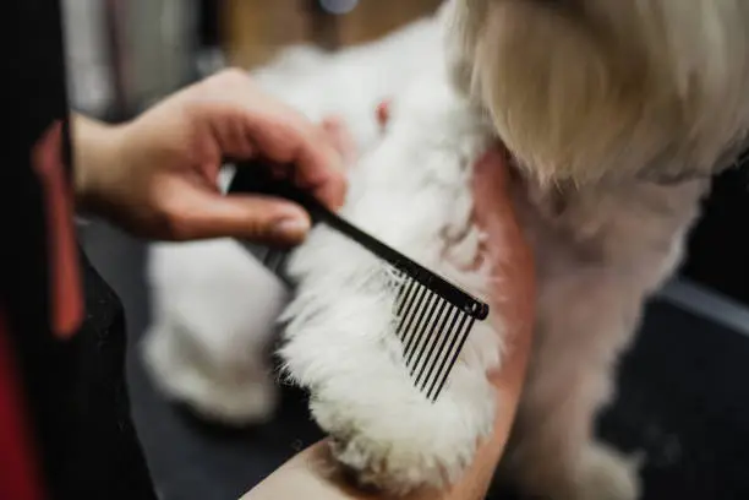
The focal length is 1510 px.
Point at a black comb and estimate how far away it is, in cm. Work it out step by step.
Pixel: (413, 294)
Edge pixels: (239, 164), (462, 348)
Span in the image = √((462 − 239)² + (348 − 164)²) = 289 px
True span ≈ 14.0 cm
Distance from the camera = focal length × true span / span in the image = 1510 × 14.0 / 289 = 73.1 cm
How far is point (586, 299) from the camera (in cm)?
93.0
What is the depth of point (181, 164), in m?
0.868
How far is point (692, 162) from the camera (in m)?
0.813
